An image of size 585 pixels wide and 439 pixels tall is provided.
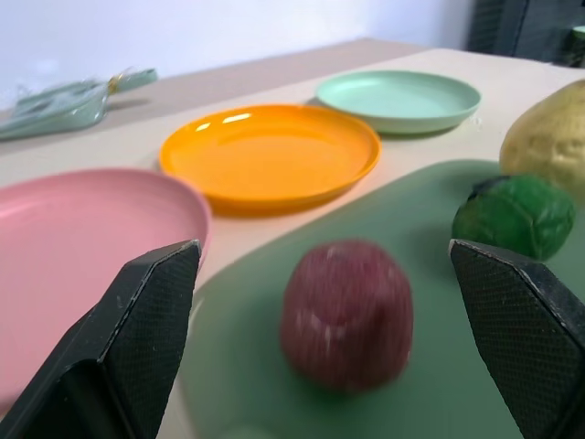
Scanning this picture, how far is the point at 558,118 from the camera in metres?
0.218

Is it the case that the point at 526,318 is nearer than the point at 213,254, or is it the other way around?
the point at 526,318

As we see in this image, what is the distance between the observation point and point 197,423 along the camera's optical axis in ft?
0.471

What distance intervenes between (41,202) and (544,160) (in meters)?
0.350

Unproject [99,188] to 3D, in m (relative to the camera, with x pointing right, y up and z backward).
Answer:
(-0.152, 0.025, -0.282)

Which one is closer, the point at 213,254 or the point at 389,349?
the point at 389,349

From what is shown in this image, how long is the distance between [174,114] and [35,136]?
160mm

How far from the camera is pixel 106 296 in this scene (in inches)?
2.67

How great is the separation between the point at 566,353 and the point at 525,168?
0.210 meters

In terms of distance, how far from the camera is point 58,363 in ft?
0.187

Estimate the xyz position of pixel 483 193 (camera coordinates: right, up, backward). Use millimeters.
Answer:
(102, 14, -191)

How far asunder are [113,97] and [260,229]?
16.34 inches

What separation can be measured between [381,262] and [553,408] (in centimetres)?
8.5

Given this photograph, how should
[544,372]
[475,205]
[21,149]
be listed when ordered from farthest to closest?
[21,149], [475,205], [544,372]

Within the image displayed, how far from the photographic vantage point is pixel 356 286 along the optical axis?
135 millimetres

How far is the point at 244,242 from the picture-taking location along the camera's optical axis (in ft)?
0.793

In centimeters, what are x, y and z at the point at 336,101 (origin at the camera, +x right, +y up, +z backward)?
(5.5, 14.9, -45.2)

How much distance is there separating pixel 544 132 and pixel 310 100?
317mm

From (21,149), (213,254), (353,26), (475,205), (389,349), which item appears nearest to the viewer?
(389,349)

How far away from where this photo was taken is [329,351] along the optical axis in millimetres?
129

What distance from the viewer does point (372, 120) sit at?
0.369m

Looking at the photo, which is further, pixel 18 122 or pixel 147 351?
pixel 18 122

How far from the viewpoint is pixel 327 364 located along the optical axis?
0.130 meters
